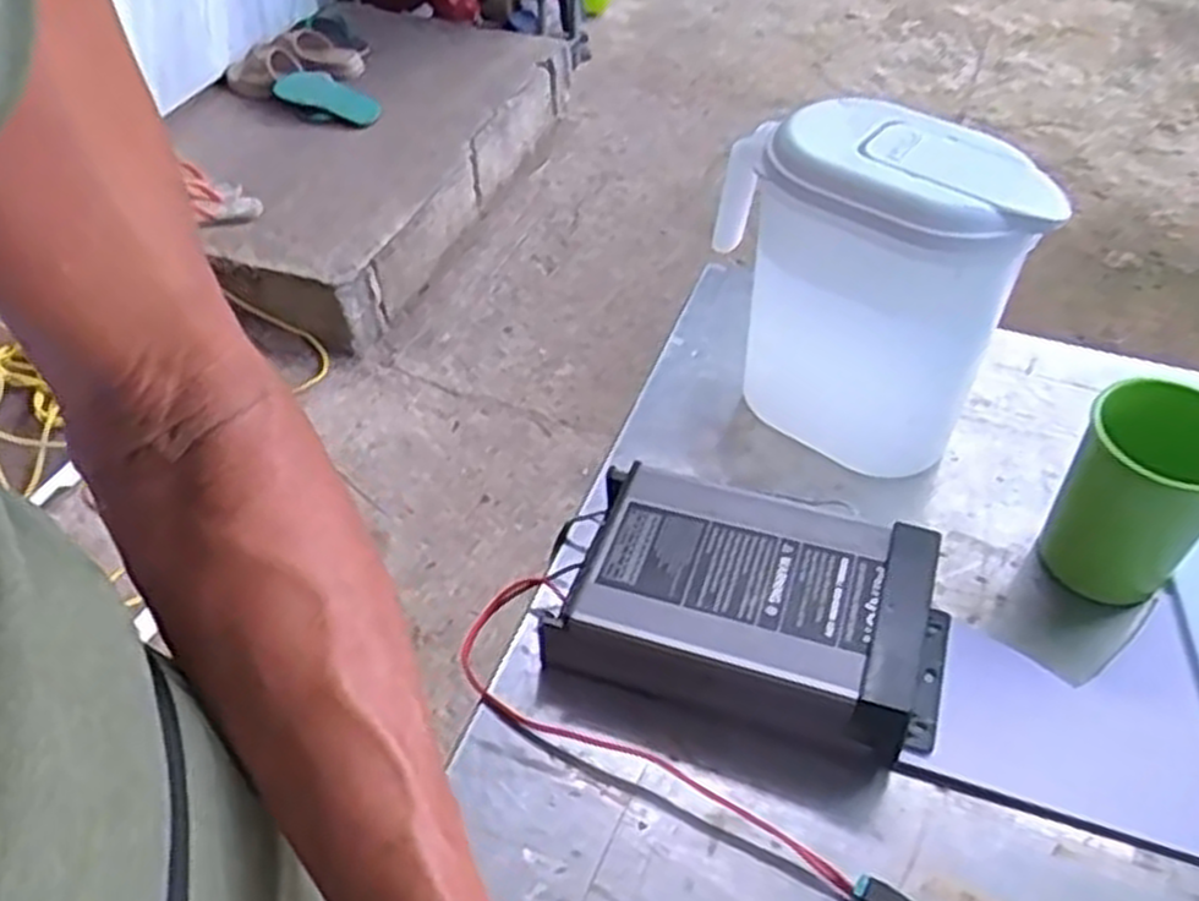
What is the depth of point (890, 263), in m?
0.508
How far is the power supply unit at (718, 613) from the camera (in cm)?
49.3
